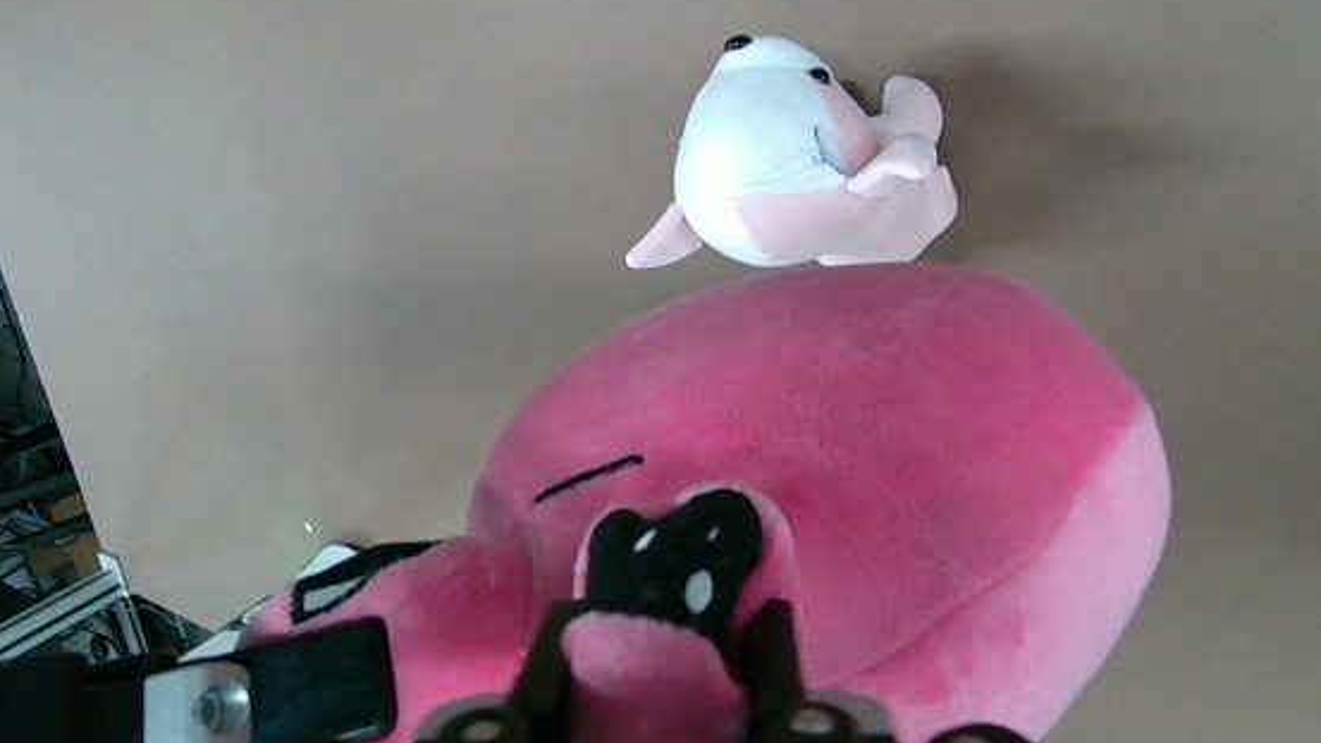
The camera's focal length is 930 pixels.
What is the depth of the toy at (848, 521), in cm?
19.8
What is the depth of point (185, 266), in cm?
104.5
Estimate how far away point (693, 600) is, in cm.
14.1
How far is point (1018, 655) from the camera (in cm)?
17.7
